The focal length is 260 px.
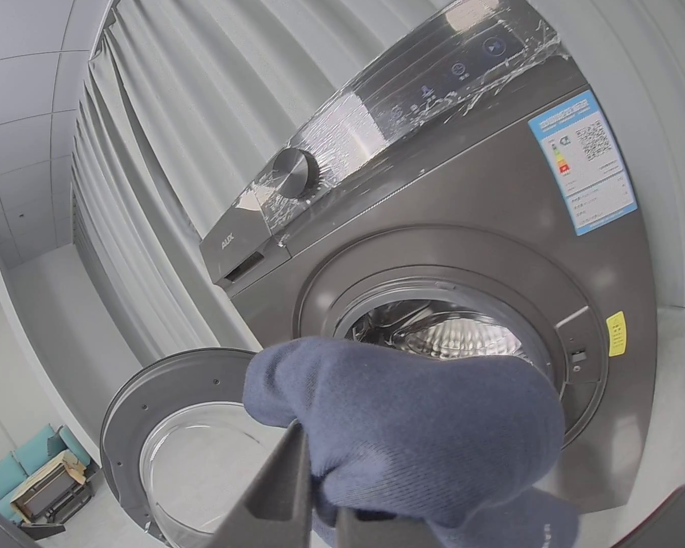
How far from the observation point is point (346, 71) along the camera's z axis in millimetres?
680

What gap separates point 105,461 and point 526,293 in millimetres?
673

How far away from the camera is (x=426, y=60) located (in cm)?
19.2

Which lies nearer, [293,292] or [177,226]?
[293,292]

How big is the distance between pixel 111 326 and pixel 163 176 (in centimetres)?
305.1

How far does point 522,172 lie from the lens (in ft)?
0.653

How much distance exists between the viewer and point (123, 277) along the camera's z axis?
172.6 centimetres

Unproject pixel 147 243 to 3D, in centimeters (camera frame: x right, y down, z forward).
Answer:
(-112.7, -18.8, 128.5)

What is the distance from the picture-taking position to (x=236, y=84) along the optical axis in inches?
32.16

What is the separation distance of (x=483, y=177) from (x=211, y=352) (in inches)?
17.16

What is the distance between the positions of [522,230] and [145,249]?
1.747 meters

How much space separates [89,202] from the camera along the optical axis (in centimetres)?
163.5

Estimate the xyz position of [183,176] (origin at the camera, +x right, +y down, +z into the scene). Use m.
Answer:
(-0.777, -0.490, 1.120)

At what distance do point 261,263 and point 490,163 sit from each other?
1.069 ft

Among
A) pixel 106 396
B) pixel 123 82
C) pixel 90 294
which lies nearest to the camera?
pixel 123 82

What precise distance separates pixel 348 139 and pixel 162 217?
140.7 centimetres

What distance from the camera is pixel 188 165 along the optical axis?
3.555 ft

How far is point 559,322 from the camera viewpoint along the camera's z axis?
23.7 cm

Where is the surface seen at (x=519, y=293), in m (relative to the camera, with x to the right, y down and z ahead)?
(0.188, 0.020, 0.252)

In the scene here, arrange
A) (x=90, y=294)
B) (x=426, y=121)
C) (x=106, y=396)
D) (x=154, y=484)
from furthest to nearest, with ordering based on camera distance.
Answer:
(x=90, y=294) → (x=106, y=396) → (x=154, y=484) → (x=426, y=121)

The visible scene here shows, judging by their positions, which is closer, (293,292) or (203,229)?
(293,292)

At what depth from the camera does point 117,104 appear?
108.2 cm

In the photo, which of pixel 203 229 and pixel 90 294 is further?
pixel 90 294
